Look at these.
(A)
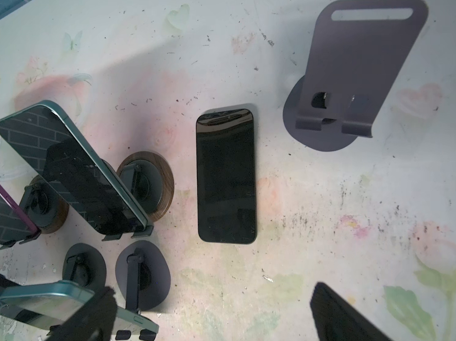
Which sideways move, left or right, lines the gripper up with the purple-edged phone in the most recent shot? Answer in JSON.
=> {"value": "left"}
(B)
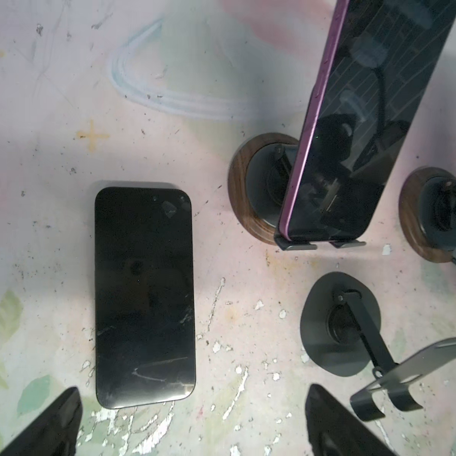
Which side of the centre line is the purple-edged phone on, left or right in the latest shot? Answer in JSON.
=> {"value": "right"}
